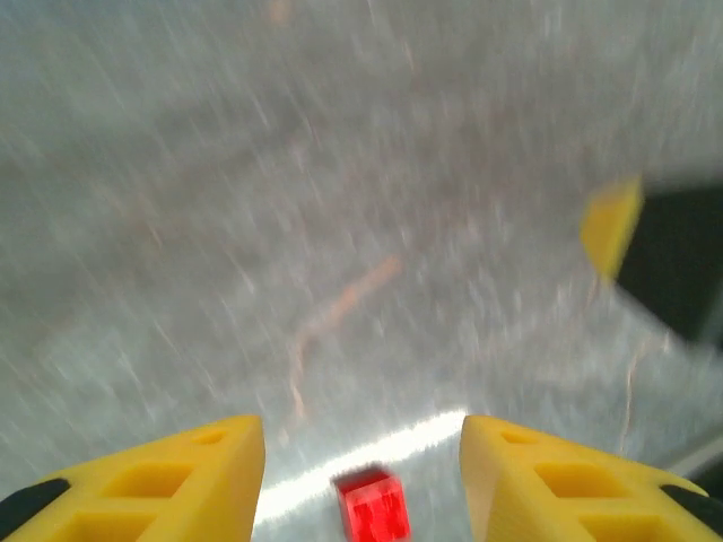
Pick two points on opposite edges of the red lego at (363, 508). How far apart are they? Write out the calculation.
Physical size ~ 3.4 cm
Opposite edges: (341, 514), (404, 498)
Size in pixels = sqrt((404 - 341)**2 + (514 - 498)**2) = 65 px
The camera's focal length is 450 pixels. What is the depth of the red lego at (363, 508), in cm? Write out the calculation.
Distance = focal length * physical size / size in pixels = 450 * 3.4 / 65 = 23.5 cm
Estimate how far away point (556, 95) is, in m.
0.33
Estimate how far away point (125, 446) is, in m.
0.22
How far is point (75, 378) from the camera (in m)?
0.21
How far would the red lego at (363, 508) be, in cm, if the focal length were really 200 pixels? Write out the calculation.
Distance = focal length * physical size / size in pixels = 200 * 3.4 / 65 = 10.5 cm
